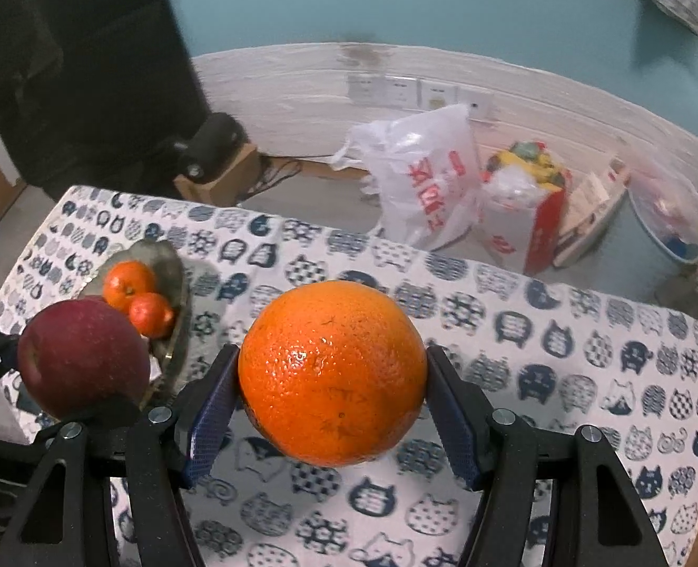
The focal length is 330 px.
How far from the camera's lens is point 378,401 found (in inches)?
3.53

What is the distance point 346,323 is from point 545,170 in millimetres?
662

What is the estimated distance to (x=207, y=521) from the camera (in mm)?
199

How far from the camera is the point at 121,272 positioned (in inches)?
11.26

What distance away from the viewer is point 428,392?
0.104 meters

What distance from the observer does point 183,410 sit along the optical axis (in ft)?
0.245

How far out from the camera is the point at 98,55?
0.443 metres

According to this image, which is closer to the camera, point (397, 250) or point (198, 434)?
point (198, 434)

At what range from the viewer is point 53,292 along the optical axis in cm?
37.3

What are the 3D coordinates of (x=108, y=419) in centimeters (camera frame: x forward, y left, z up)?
(10.3, 10.2, -6.1)

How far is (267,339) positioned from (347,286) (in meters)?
0.031

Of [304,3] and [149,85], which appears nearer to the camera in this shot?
[304,3]

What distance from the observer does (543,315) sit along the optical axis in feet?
0.868

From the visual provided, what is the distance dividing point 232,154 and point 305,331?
94.8 cm

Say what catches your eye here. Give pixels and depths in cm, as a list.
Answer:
- cat-print cloth [582,351]: 24.6 cm
- orange [332,373]: 8.8 cm

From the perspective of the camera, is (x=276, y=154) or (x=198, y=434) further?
(x=276, y=154)

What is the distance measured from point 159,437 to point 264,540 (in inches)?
8.62

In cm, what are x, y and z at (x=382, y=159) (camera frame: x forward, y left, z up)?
(64.0, -7.2, 25.7)
